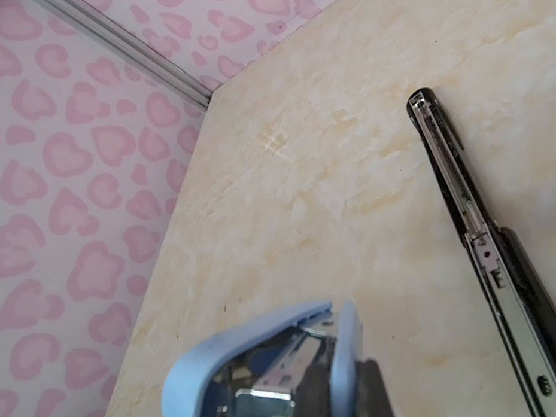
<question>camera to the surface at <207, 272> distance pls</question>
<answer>Around 55.1cm.</answer>
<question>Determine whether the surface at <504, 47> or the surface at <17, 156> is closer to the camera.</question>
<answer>The surface at <504, 47>.</answer>
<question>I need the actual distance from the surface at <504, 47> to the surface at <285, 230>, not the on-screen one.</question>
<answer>Around 27.7cm.</answer>
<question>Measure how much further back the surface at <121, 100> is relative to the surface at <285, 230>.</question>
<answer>Around 34.3cm.</answer>
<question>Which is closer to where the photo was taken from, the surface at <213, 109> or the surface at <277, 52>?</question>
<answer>The surface at <277, 52>.</answer>
